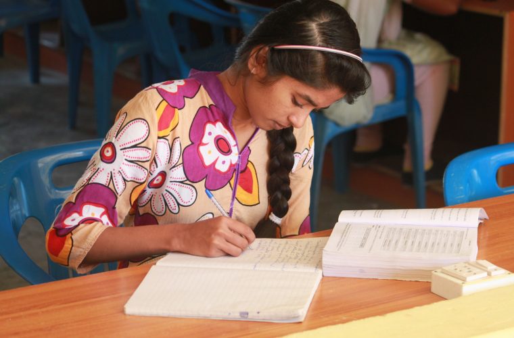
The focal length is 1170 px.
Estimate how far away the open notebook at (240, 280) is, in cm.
186.8
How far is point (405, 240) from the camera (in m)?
1.97
